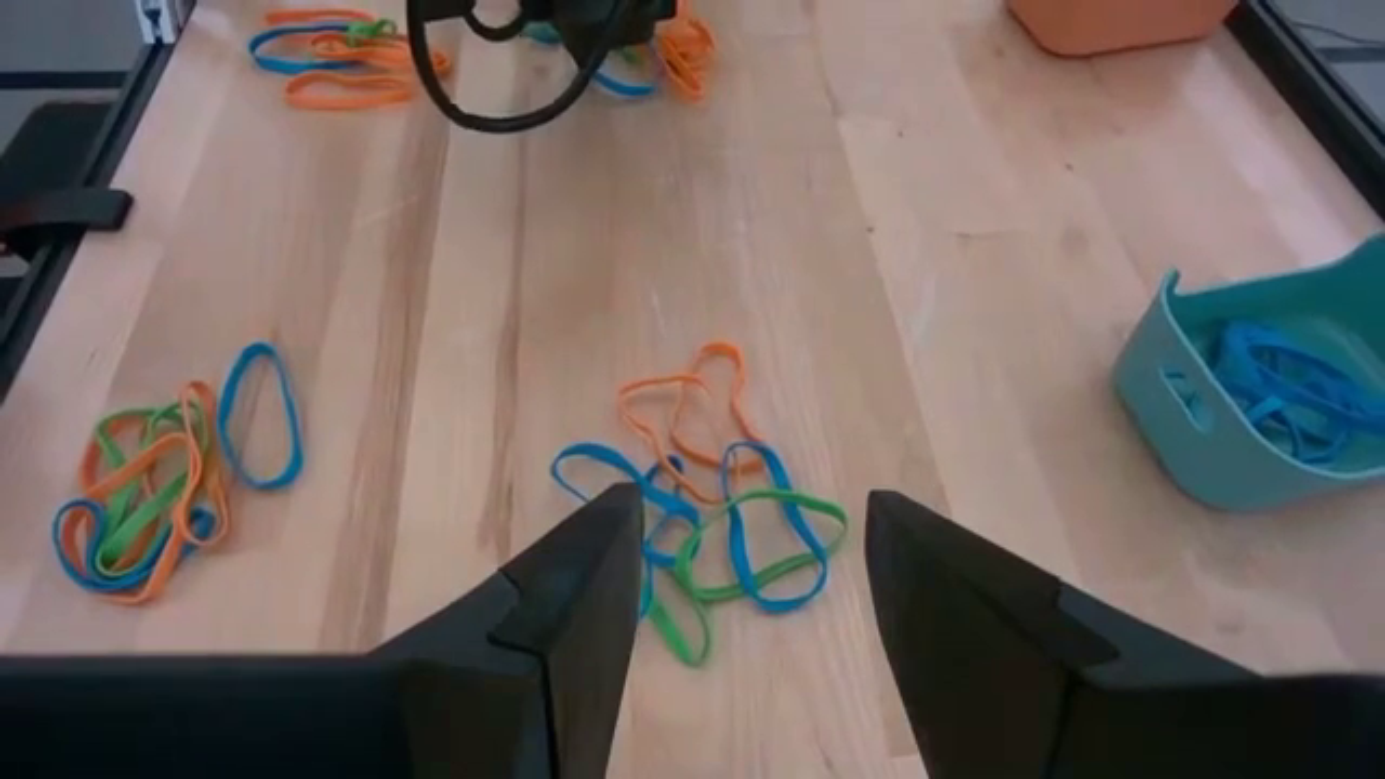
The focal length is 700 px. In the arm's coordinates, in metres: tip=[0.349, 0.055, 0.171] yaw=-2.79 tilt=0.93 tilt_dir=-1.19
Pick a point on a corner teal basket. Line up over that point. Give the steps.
Corner teal basket: at (1321, 304)
Going straight down, the gripper lands at: (740, 700)
Gap right in the picture ≈ 0.295 m
Gap up in the picture ≈ 0.182 m
Picture right, in the arm's axes = (cos(yaw), sin(yaw)) = (cos(-2.79), sin(-2.79)) = (-0.939, -0.344)
Picture up, in the arm's axes = (-sin(yaw), cos(yaw)) = (0.344, -0.939)
Move = gap right · picture right + gap up · picture up = 0.295 · (-0.939, -0.344) + 0.182 · (0.344, -0.939) = (-0.214, -0.272) m
New position = tip + move = (0.349, 0.055) + (-0.214, -0.272) = (0.135, -0.217) m
Distance to move = √((-0.214)² + (-0.272)²) = 0.346 m
Already lined up (within 0.02 m)? 0.346 ≥ 0.02, so no
